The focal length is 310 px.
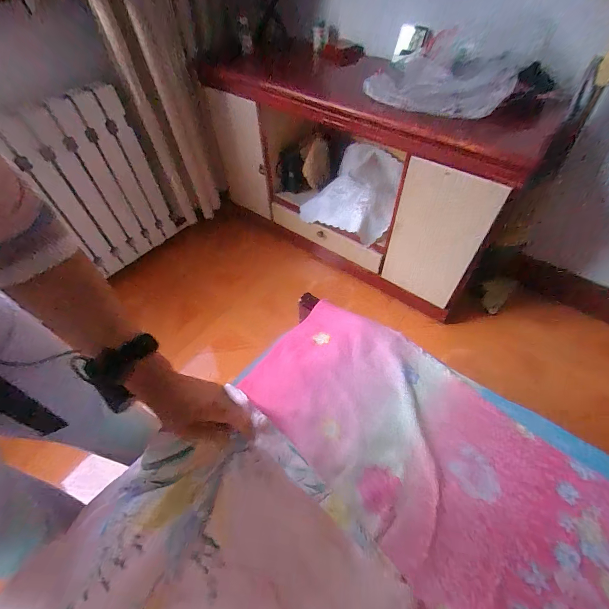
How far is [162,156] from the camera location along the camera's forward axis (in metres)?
1.24

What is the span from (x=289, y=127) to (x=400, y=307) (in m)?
0.81

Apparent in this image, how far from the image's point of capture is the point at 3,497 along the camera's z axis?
515 mm

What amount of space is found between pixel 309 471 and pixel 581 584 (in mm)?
366

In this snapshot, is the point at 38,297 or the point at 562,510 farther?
the point at 562,510

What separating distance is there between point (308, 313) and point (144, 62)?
1.04 m

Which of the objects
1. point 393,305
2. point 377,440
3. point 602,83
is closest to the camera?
point 377,440

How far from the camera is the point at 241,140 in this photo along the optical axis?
1299mm

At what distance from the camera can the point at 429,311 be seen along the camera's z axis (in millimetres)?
1223

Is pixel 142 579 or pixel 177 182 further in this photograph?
pixel 177 182

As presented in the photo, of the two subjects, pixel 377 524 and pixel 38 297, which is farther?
pixel 377 524

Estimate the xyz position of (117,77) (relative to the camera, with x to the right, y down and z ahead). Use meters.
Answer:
(-0.635, -0.772, 1.054)

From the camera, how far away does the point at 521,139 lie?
86.5cm

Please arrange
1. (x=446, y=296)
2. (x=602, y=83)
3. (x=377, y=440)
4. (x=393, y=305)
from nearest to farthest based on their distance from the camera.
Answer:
(x=377, y=440) → (x=602, y=83) → (x=446, y=296) → (x=393, y=305)

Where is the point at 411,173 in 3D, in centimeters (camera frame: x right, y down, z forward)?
(31.1, -38.1, 90.6)

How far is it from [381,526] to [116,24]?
4.721 ft

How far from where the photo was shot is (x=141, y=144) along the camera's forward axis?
47.04 inches

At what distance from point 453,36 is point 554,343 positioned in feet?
3.86

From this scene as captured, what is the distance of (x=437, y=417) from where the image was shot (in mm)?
528

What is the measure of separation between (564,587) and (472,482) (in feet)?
0.45

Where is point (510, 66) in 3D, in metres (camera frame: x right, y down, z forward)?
(0.529, -0.610, 0.796)

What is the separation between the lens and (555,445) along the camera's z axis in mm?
502

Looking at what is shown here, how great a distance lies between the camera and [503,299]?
1.18 meters
